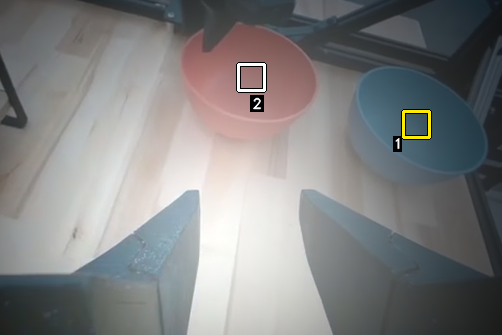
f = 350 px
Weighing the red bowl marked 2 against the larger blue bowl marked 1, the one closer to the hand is the red bowl.
